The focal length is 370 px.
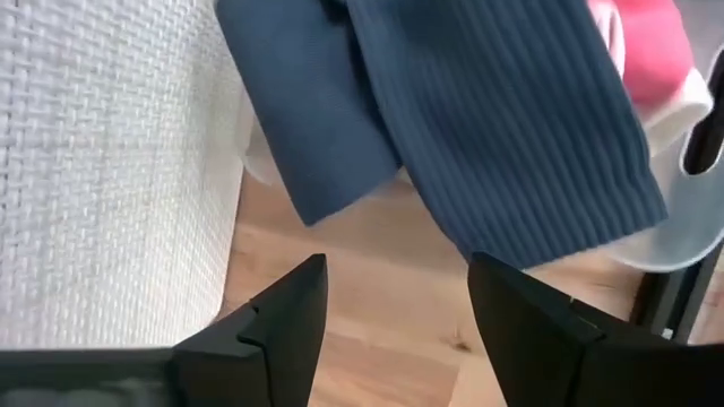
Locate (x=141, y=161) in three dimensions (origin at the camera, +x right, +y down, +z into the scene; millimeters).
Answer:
(-89, -16, 142)

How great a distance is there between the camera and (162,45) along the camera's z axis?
5.47 inches

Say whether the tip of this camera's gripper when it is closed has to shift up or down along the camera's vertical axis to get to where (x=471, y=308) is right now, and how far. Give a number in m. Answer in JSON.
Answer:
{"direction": "down", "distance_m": 0.049}

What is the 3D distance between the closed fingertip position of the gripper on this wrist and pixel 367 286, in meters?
0.141

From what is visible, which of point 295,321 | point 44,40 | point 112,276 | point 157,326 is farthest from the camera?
point 157,326

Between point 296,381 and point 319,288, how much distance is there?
22mm

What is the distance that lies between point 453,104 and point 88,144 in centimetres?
11.7

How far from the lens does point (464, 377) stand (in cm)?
24.1

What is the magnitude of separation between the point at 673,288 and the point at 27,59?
28.4 centimetres

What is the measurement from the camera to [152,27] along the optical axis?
13.2 centimetres

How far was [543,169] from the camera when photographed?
0.380 ft

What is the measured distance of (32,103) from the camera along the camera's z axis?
0.314 ft

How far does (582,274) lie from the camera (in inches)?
8.59

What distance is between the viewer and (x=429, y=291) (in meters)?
0.238

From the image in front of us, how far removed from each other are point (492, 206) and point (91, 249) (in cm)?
13.9

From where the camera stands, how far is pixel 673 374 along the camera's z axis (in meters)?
0.043

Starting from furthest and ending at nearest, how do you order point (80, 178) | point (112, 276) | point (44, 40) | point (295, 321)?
point (112, 276), point (80, 178), point (44, 40), point (295, 321)

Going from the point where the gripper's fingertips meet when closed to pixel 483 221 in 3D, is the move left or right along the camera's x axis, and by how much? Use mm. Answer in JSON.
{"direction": "right", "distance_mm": 28}

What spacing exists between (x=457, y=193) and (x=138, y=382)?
104 mm

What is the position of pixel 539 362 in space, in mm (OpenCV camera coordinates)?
(33, 31, 70)

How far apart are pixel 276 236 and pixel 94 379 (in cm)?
21.9

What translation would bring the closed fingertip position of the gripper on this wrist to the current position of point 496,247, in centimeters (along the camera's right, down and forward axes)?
(3.2, -0.3, 1.5)

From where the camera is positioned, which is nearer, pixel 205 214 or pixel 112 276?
pixel 112 276

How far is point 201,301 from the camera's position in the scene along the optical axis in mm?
221

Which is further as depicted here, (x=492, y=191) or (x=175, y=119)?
(x=175, y=119)

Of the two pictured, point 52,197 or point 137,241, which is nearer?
point 52,197

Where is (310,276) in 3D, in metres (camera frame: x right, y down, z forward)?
(-0.014, 0.017, 0.086)
